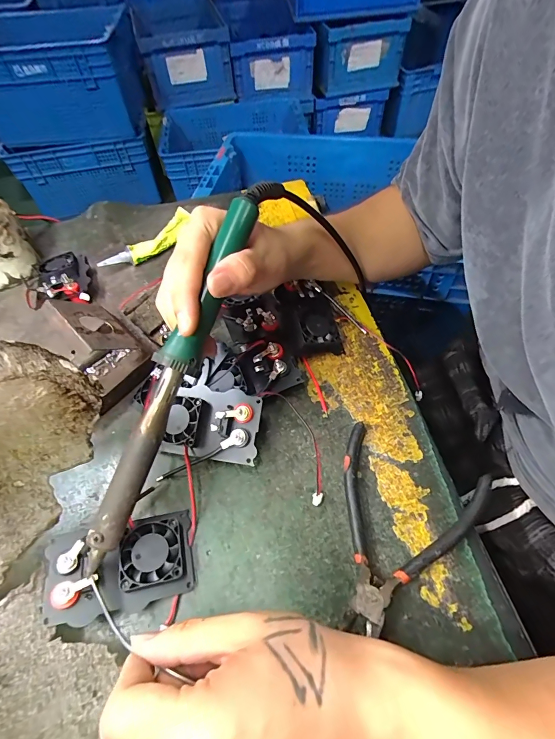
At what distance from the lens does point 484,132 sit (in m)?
0.259

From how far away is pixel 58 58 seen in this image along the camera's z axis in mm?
1147

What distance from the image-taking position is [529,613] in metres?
0.299

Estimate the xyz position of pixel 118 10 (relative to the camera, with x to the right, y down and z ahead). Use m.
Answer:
(-0.560, -1.260, 1.291)

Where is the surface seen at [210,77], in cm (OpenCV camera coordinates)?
(-26.3, -115.3, 145.2)

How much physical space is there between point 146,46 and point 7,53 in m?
0.443

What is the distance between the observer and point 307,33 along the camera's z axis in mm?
1431

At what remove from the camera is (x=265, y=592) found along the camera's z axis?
0.251 m

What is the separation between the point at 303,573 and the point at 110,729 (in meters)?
0.138

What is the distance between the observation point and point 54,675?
8.16 inches

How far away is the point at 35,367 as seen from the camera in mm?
199

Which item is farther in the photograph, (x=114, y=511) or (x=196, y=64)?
(x=196, y=64)

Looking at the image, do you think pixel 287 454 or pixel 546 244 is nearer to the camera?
pixel 546 244

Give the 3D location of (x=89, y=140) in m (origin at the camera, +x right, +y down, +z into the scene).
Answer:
(-0.702, -0.854, 1.371)

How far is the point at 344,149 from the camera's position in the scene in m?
0.850

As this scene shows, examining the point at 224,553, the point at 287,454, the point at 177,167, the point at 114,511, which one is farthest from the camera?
the point at 177,167

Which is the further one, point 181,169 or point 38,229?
point 181,169

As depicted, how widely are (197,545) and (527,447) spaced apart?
11.90 inches

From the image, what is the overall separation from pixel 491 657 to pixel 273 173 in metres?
0.907

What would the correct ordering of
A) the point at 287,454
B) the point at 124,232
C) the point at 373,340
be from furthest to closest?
the point at 124,232 > the point at 373,340 > the point at 287,454

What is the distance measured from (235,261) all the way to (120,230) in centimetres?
30.5

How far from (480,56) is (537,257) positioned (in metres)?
0.138

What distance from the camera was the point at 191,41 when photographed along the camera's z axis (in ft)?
4.520
